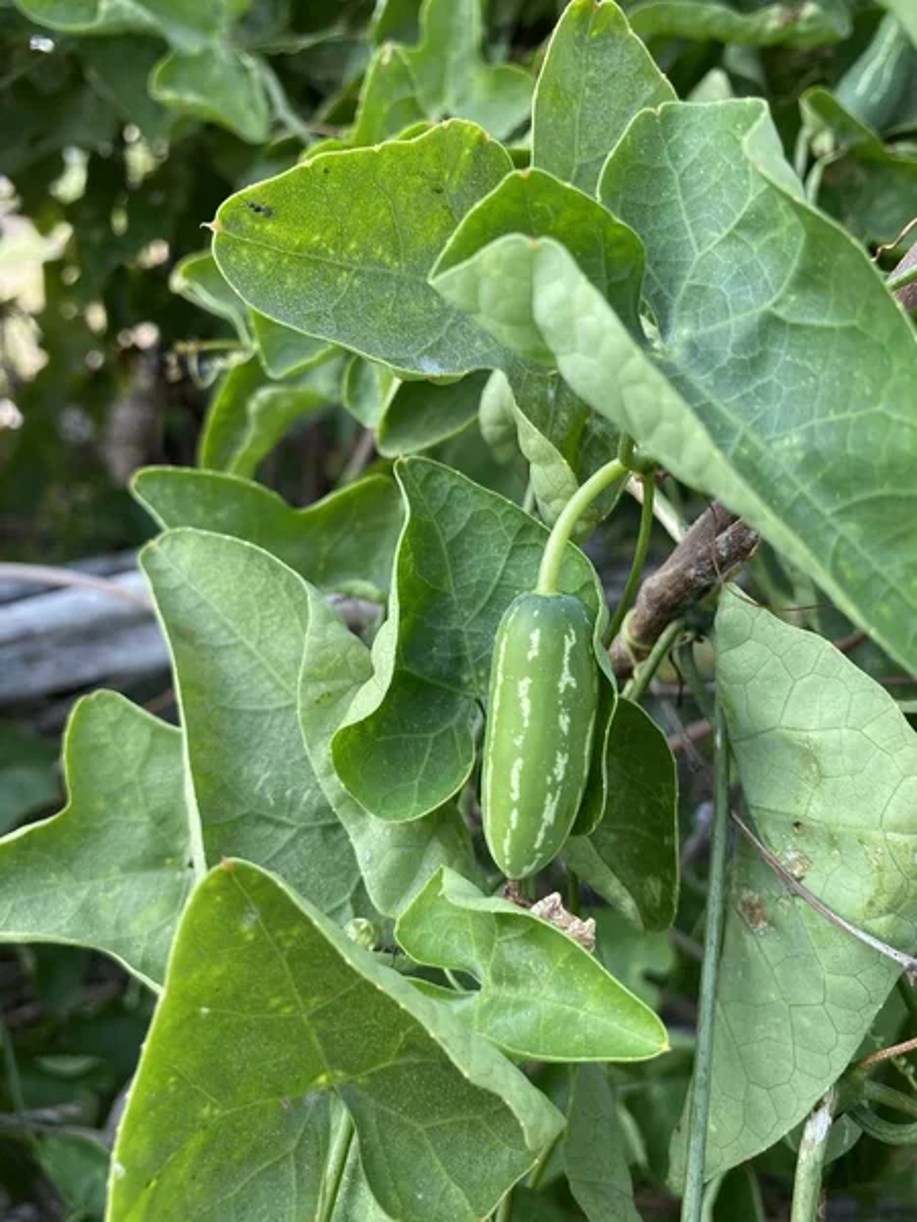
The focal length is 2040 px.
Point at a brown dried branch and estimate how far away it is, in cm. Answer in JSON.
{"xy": [683, 581], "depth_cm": 37.9}
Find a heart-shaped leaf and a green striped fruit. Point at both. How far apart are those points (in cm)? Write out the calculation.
Heart-shaped leaf: at (439, 642), depth ≈ 37.0 cm
Green striped fruit: at (538, 730), depth ≈ 33.3 cm
Difference in the image plane ≈ 2.2 cm
Depth difference = 37.0 - 33.3 = 3.7 cm
Straight-line distance = √(difference in the image plane² + depth difference²) = √(2.2² + 3.7²) = 4.3 cm
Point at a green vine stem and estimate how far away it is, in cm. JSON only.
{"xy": [636, 557], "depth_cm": 37.4}
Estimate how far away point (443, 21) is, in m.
0.523
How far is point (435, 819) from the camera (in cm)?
37.5
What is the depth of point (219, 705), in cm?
40.0
